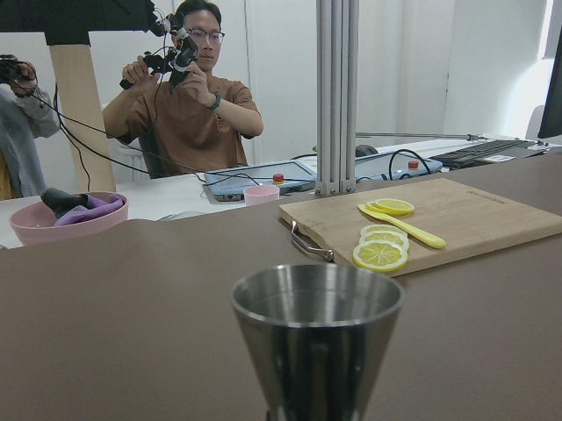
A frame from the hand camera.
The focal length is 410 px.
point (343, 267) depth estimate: 198 millimeters
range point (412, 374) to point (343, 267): 166 millimeters
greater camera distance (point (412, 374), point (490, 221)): point (490, 221)
